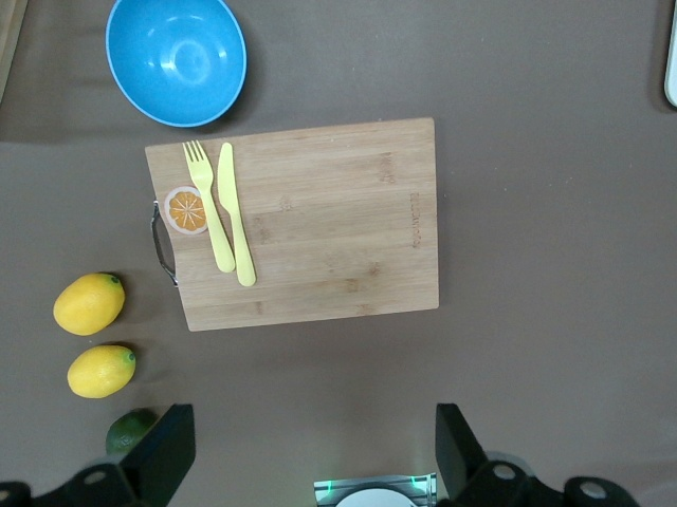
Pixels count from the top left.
**Question:** camera to the surface at (208, 233) distance pls
Give it in mm.
**Answer:** 489 millimeters.

**Question:** I'd like the distance from the camera to the surface at (191, 206). Give it in mm.
**Answer:** 476 millimeters.

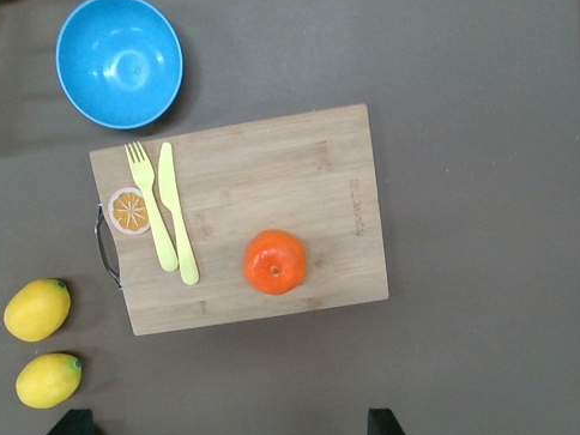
**Question:** camera to the surface at (367, 297) distance pls
Give it in mm.
**Answer:** 574 millimeters.

**Question:** I'd like the distance from the camera to the surface at (255, 300). Give it in mm.
**Answer:** 571 millimeters.

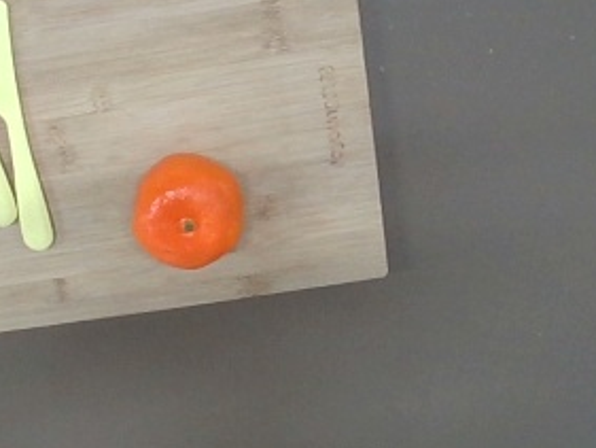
**Question:** camera to the surface at (293, 7) distance pls
Give it in mm.
**Answer:** 536 millimeters.

**Question:** I'd like the distance from the camera to the surface at (463, 200). Give it in mm.
**Answer:** 602 millimeters.

